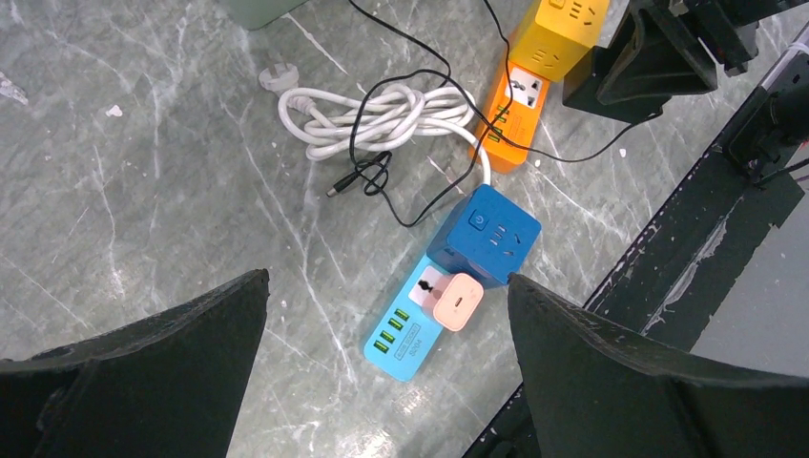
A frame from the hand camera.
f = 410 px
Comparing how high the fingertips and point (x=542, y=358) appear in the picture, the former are higher.
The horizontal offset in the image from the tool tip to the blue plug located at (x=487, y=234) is 6.7cm to the right.
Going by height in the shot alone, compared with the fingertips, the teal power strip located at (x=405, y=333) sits lower.
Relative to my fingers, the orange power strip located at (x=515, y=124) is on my right.
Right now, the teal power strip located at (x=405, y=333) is 20.8cm from the gripper tips.
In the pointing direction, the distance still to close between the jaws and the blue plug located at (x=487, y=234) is 11.3cm.
